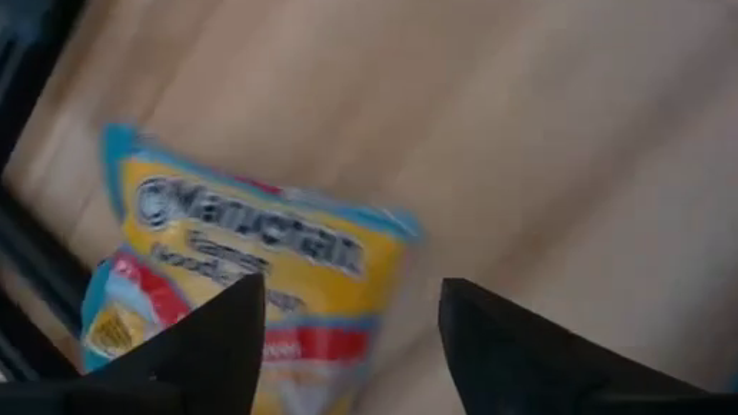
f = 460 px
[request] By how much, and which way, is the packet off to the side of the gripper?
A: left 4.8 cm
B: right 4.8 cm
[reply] A
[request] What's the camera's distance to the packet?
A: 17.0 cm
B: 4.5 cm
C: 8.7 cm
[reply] A
